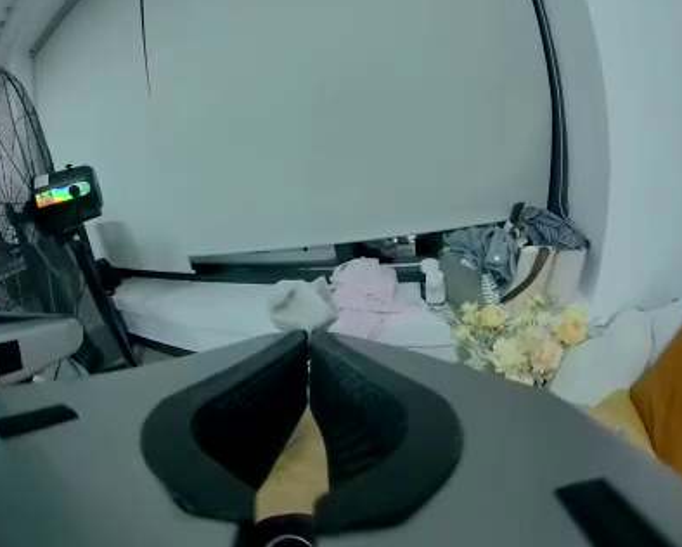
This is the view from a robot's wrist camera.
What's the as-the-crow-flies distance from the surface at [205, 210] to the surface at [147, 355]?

Estimated: 978 mm.

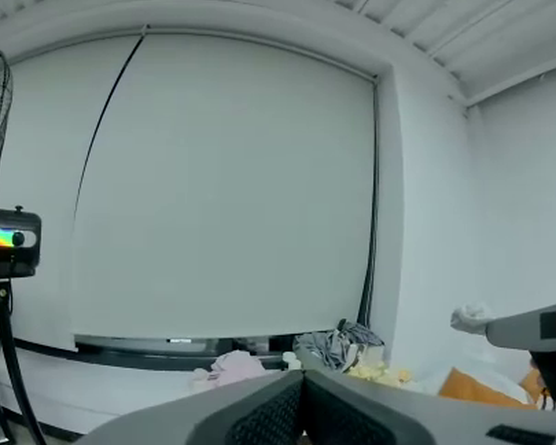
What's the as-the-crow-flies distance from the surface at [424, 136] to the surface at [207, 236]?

Estimated: 1426 mm.

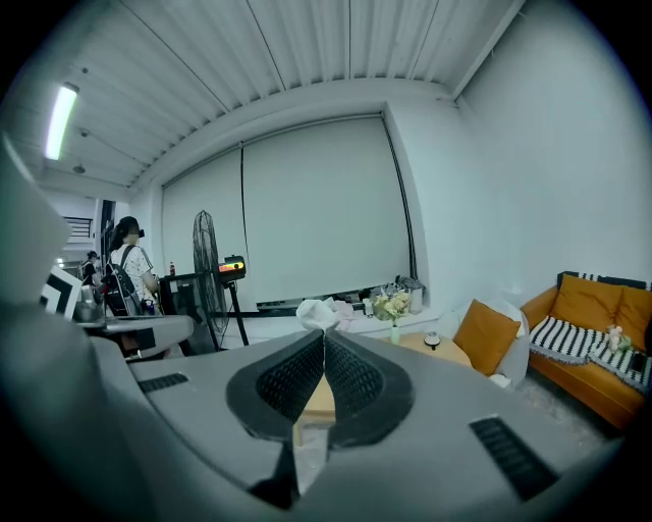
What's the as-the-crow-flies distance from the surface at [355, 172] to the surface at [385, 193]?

Estimated: 348 mm.

